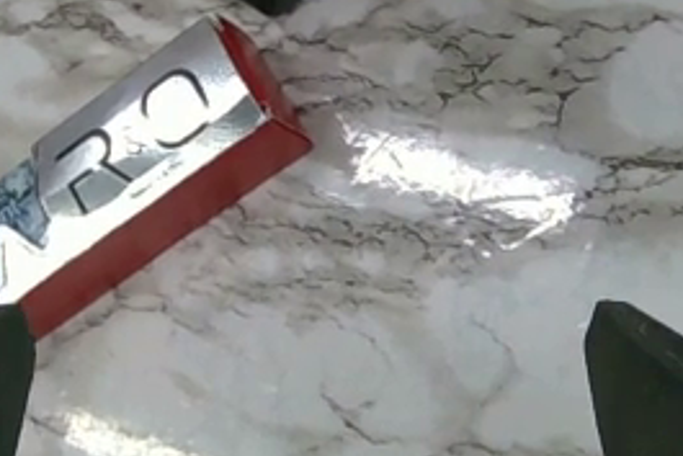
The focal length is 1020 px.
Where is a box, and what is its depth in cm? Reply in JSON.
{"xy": [197, 124], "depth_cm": 34.2}
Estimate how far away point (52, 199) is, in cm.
35.8
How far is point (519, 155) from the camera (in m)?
0.347
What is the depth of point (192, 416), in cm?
37.5
